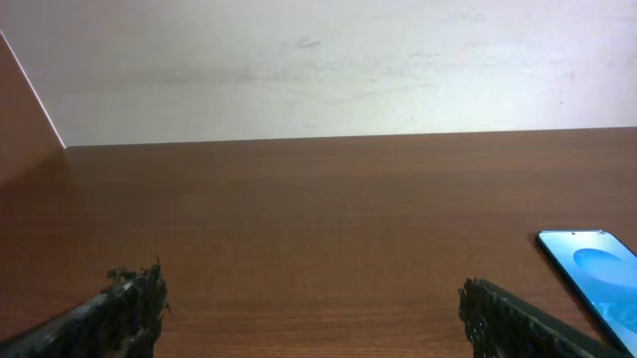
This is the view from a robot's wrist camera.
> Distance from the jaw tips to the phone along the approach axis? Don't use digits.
Eighteen centimetres
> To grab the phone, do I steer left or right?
Right
